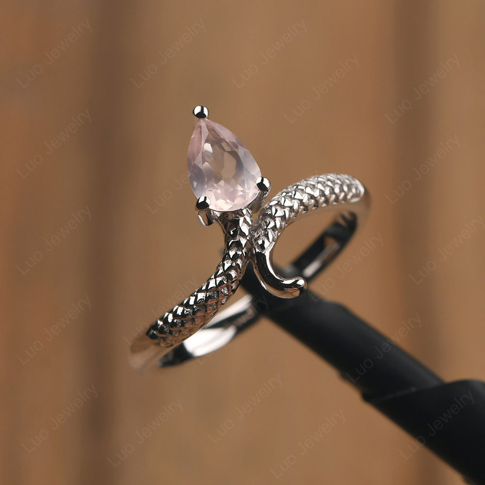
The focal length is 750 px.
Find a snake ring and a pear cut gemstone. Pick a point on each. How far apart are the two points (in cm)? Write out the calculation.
Snake ring: pixel (244, 241), depth ≈ 5.7 cm
Pear cut gemstone: pixel (221, 167), depth ≈ 5.7 cm
Gap across the image ≈ 0.6 cm
Depth gap = 5.7 - 5.7 = 0.0 cm
Distance = sqrt(gap across the image^2 + depth gap^2) = sqrt(0.6^2 + 0.0^2) = 0.6 cm
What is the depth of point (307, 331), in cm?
6.2
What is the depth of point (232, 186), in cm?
5.7
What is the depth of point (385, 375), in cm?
5.9
